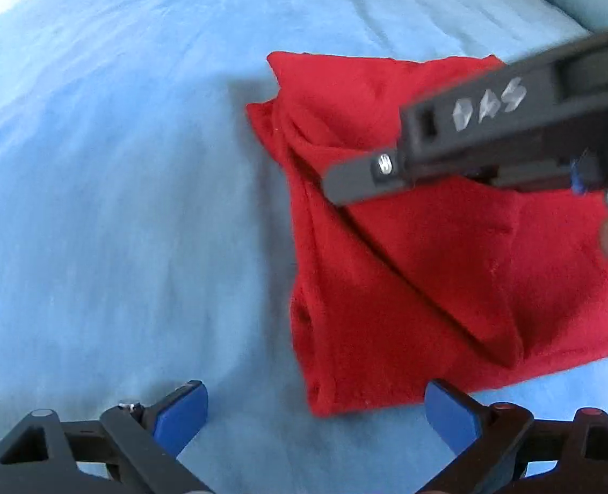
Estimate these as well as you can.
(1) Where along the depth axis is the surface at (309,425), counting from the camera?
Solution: 5.7 in
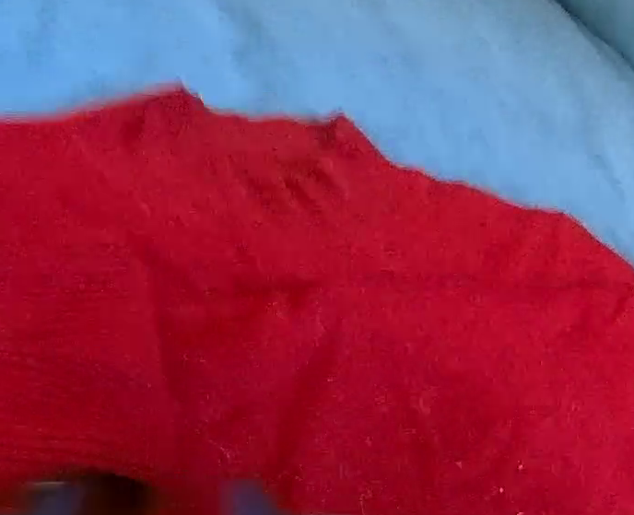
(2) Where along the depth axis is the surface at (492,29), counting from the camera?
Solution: 22.4 in
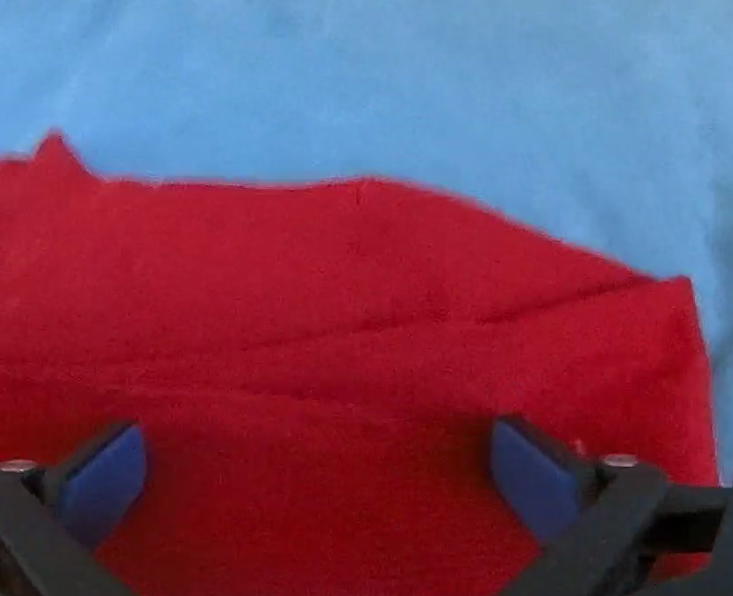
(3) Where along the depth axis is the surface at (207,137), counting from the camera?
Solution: 7.8 in
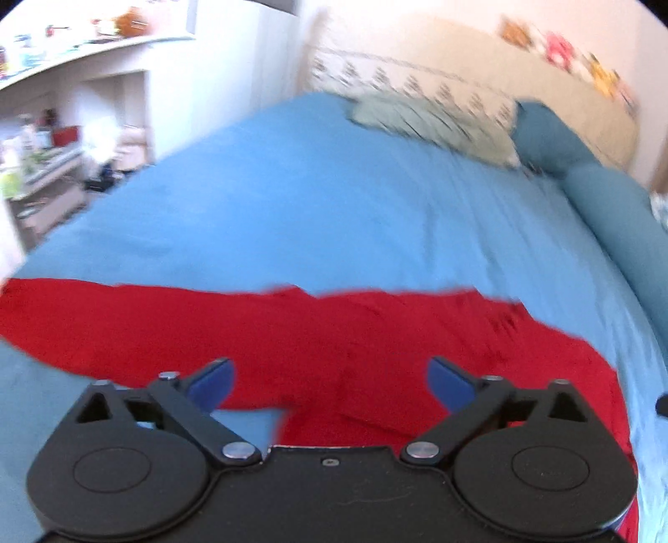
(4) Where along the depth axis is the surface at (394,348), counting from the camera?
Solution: 12.0 in
